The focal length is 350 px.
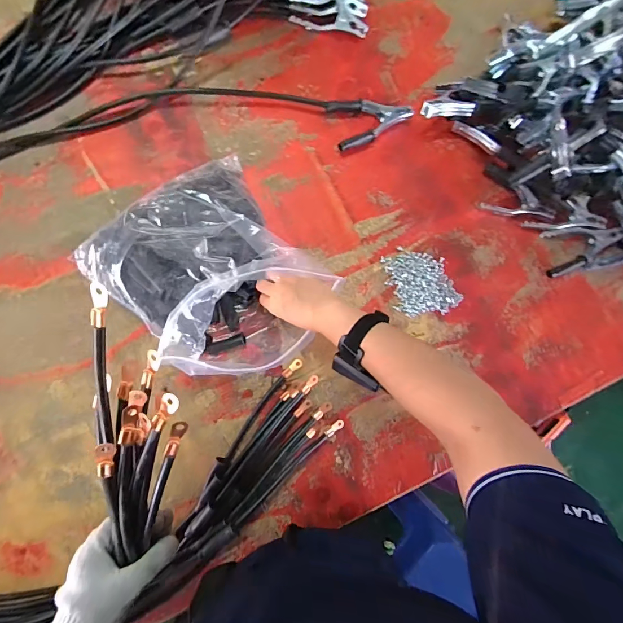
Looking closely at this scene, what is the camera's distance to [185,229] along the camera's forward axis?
464mm

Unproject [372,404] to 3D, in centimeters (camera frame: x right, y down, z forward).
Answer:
(10.0, 15.6, 58.6)

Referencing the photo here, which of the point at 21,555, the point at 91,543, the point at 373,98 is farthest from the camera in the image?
the point at 373,98

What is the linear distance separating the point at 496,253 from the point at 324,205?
320 millimetres

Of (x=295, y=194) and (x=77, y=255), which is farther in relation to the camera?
(x=295, y=194)

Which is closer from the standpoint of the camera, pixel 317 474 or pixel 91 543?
pixel 91 543

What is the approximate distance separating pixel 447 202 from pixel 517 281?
0.626ft

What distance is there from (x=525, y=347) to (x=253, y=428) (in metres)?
0.492

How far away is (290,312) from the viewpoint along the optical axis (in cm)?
46.2

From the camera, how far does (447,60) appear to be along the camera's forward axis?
686 millimetres

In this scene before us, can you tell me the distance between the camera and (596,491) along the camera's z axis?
1.453 m

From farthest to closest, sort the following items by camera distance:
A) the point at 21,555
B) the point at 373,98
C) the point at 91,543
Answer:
the point at 373,98, the point at 21,555, the point at 91,543

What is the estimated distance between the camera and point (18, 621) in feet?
1.553

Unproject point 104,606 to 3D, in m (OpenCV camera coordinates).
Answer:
(-0.201, 0.286, 0.322)

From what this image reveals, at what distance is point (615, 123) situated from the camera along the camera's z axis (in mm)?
586

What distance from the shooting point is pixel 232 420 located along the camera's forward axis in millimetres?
547

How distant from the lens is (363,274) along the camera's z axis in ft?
2.006

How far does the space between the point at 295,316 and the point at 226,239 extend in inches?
5.44

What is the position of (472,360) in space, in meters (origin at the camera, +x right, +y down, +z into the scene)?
(0.275, 0.085, 0.621)

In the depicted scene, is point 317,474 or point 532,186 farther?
point 532,186

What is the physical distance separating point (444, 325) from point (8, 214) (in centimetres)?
73.5

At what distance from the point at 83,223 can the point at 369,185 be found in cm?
48.0

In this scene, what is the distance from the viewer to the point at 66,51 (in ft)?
1.789
